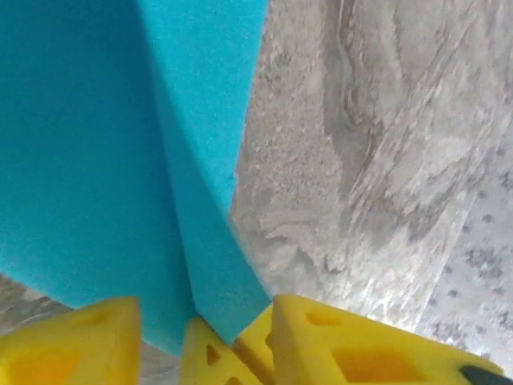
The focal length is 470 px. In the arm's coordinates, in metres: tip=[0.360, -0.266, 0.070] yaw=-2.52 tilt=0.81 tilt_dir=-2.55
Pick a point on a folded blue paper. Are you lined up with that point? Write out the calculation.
Folded blue paper: pixel (86, 99)
Going straight down, the gripper lands at: (66, 218)
Gap right in the picture ≈ 0.010 m
Gap up in the picture ≈ 0.031 m
Picture right, in the arm's axes = (cos(yaw), sin(yaw)) = (cos(-2.52), sin(-2.52)) = (-0.813, -0.582)
Picture up, in the arm's axes = (-sin(yaw), cos(yaw)) = (0.582, -0.813)
Move = gap right × picture right + gap up × picture up = 0.010 × (-0.813, -0.582) + 0.031 × (0.582, -0.813) = (0.010, -0.031) m
New position = tip + move = (0.360, -0.266) + (0.010, -0.031) = (0.370, -0.297) m
Distance to move = √(0.010² + (-0.031)²) = 0.033 m
Lined up (within 0.02 m)? 0.033 ≥ 0.02, so no
